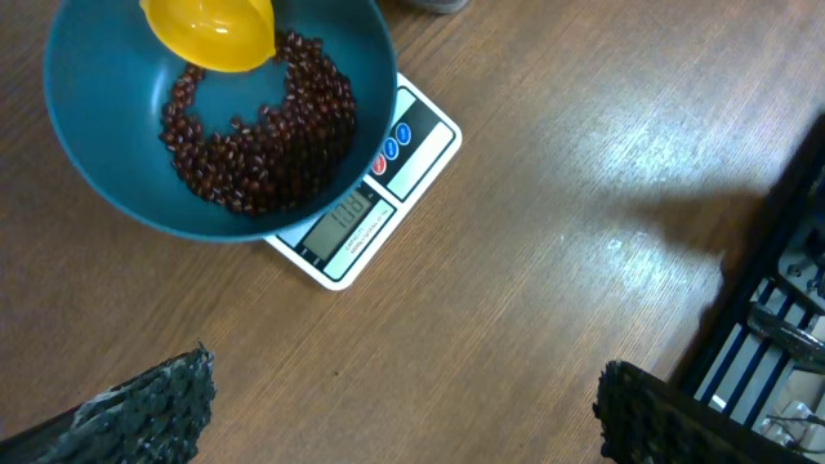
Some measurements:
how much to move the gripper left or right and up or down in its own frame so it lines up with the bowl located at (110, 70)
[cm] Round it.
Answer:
18cm to the left and 5cm up
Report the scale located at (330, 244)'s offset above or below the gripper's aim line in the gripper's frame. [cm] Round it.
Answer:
6cm down
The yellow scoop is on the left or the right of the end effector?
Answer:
left
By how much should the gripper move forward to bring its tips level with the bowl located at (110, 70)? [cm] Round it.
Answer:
about 19cm
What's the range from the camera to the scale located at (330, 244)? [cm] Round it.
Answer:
about 29cm
